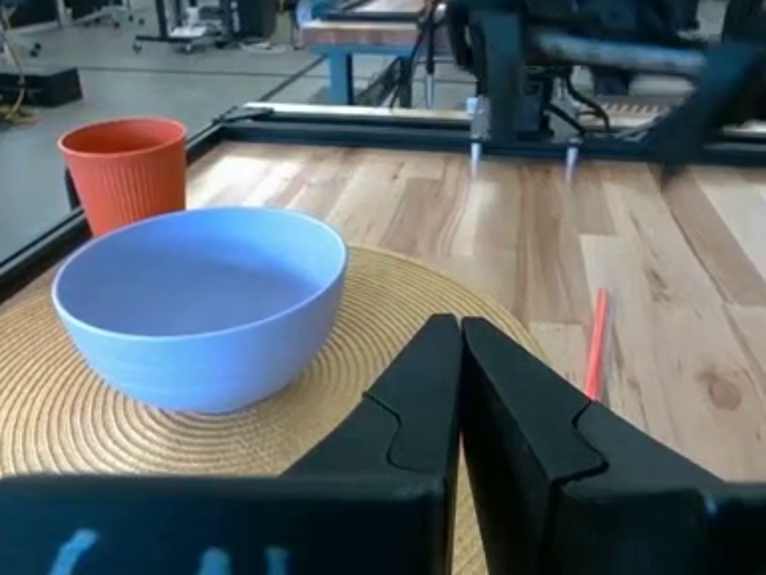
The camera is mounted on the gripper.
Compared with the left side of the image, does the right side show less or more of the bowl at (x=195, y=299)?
less
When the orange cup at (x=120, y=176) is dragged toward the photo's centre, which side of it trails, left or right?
left
